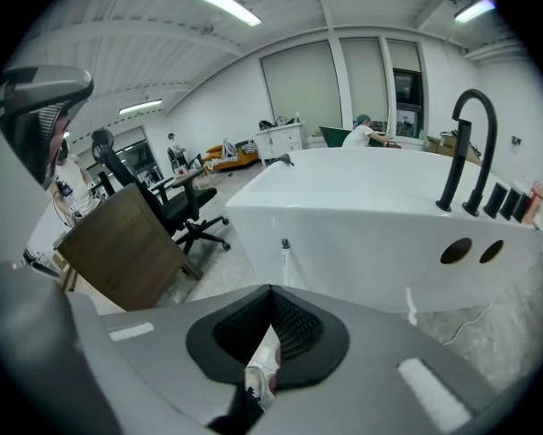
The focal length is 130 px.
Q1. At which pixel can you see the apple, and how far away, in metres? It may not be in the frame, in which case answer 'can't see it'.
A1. can't see it

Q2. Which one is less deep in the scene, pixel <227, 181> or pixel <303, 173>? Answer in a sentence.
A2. Of pixel <227, 181> and pixel <303, 173>, nearest the camera position is pixel <303, 173>.

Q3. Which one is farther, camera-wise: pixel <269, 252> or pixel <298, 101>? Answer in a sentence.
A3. Looking at pixel <269, 252> and pixel <298, 101>, the one further back is pixel <298, 101>.

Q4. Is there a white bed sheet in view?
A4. no

